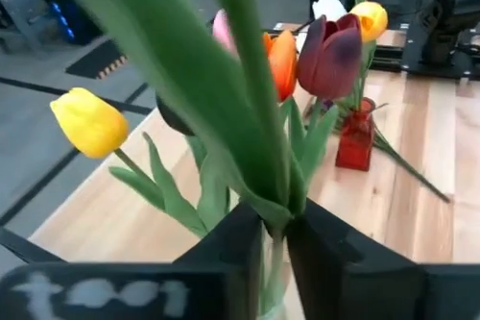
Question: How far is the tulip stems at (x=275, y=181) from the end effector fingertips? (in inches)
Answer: 0.9 in

